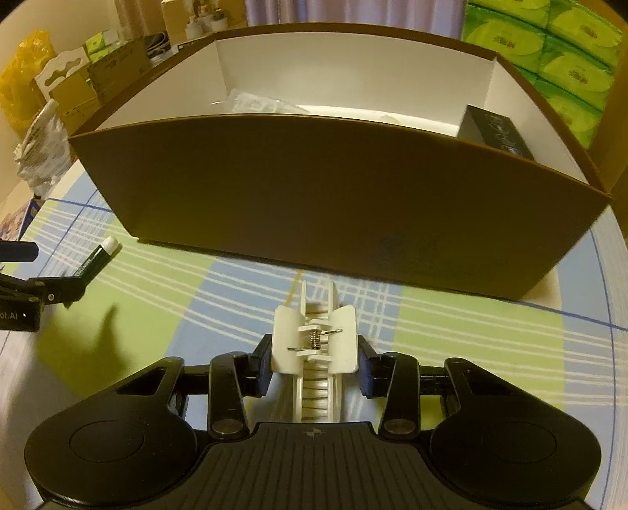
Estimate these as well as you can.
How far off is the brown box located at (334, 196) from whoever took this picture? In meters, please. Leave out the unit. 0.146
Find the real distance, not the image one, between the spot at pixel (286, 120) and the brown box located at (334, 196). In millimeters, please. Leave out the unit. 48
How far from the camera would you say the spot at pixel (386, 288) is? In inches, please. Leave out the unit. 8.1
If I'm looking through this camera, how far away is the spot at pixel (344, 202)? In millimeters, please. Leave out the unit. 148
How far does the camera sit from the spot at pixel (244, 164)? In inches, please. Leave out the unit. 5.5
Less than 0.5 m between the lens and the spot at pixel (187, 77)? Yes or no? yes
